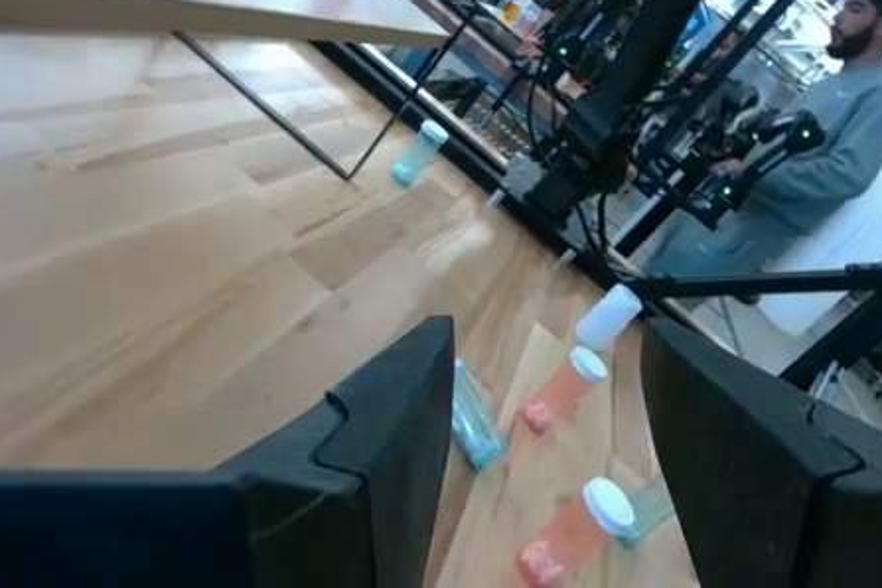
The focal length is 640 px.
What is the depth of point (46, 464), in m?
0.217
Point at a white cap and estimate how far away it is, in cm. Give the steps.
Pixel: (608, 506)
Endpoints: (587, 484), (630, 527)
Size in the image = √((630 - 587)² + (527 - 484)²) = 61 px
Real size ≈ 2.7 cm
Distance = focal length · real size / size in the image = 640 · 2.7 / 61 = 28.3 cm
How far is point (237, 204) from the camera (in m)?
0.408
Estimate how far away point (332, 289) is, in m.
0.406
